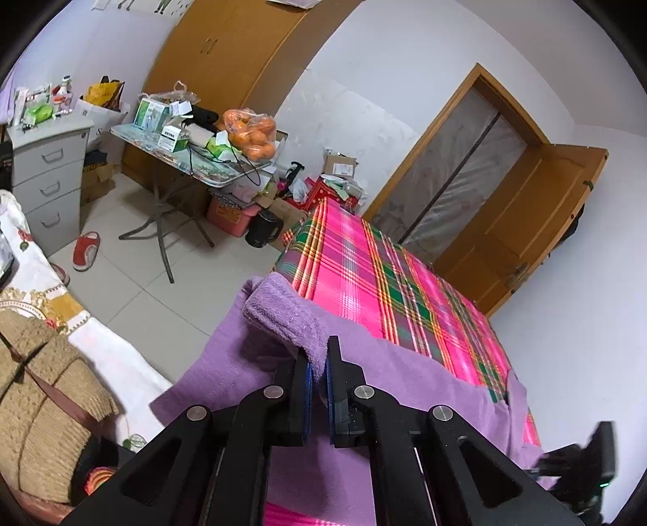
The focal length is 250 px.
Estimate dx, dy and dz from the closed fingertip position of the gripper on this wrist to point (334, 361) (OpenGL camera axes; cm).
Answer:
(0.5, 0.1, 3.4)

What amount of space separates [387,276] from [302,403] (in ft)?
1.472

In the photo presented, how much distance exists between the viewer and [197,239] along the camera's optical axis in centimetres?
129.7

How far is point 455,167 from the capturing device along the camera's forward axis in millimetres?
1737

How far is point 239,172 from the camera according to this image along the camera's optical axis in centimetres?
83.8

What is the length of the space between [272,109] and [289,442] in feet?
5.971

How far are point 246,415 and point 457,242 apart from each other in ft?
7.495

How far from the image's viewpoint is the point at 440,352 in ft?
1.289

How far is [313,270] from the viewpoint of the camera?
360 mm

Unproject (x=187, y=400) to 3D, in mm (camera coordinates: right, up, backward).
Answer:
(-84, -76, -125)

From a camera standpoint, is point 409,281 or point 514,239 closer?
point 409,281

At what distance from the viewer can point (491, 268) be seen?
1.335 m

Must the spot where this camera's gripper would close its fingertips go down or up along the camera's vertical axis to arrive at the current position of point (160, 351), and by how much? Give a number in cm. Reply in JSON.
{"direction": "down", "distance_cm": 23.8}

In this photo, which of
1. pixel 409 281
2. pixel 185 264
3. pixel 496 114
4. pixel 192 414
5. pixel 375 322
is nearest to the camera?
pixel 192 414

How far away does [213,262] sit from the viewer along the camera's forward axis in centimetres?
125.8

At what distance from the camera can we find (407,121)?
1419 mm

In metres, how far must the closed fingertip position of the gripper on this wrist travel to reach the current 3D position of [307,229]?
0.339

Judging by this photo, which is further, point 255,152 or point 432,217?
point 432,217

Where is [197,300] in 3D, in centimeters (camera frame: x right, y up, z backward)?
(-56.6, -10.0, -103.2)

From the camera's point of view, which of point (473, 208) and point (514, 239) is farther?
point (473, 208)

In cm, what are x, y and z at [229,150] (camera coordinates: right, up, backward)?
(-35.9, 49.3, -82.9)

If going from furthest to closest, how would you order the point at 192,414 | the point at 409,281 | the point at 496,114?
the point at 496,114 → the point at 409,281 → the point at 192,414

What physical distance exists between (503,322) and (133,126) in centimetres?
220.3

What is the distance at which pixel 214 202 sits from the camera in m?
1.410

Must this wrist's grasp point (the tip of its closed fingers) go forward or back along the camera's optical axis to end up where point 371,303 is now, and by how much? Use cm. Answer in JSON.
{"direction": "forward", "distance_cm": 25.1}

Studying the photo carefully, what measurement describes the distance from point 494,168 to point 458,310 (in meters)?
1.853

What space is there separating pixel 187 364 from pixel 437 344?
837 mm
